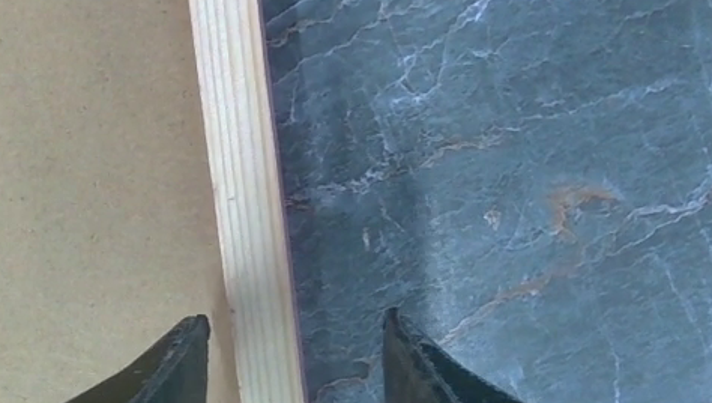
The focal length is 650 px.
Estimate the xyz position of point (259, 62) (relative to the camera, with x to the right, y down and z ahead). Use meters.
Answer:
(-0.024, -0.033, 0.157)

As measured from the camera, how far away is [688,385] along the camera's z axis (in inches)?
7.01

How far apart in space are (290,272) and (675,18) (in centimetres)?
11.6

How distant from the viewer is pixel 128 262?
16.3 cm

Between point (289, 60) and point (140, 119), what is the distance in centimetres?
4.0

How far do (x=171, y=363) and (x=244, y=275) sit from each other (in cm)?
5.2

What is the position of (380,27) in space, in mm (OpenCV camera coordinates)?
(6, -43, 169)

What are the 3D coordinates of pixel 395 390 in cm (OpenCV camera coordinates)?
(0.8, 3.7, 12.7)

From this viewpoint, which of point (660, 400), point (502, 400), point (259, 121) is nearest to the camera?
point (502, 400)

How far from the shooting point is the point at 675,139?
17.5cm

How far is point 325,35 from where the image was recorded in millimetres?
168

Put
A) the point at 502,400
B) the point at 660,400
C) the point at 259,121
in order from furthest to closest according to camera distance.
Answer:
1. the point at 660,400
2. the point at 259,121
3. the point at 502,400

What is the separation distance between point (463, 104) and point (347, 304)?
5.9 cm

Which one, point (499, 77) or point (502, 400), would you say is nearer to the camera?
point (502, 400)

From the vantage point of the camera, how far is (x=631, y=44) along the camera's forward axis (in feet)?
0.57

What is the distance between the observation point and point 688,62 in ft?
0.57

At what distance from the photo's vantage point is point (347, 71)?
0.17 meters

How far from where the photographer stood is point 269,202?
0.16 m

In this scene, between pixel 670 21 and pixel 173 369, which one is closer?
pixel 173 369

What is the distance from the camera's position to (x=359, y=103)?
169 millimetres

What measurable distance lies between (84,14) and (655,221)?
6.10 inches

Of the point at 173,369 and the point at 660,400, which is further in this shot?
the point at 660,400
